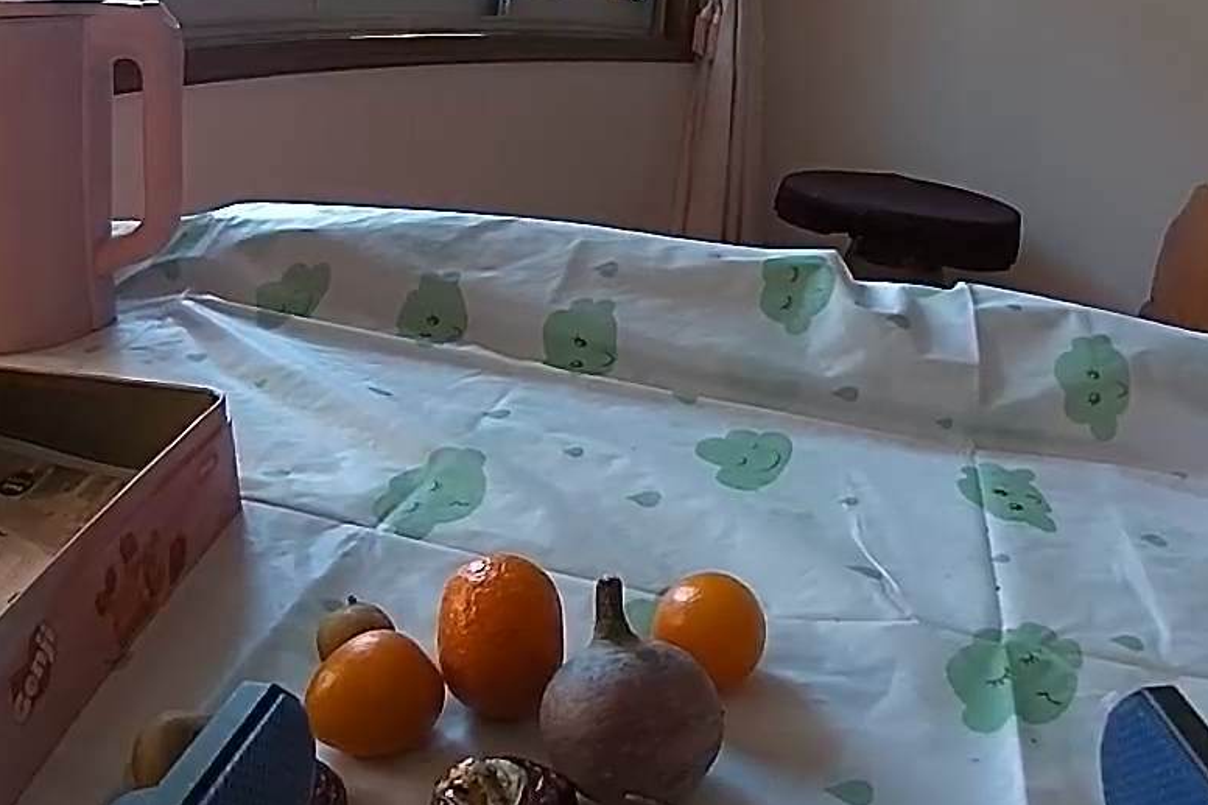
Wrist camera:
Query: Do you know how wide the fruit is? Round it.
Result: 4 centimeters
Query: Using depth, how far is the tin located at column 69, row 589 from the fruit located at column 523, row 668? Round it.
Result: 14 centimeters
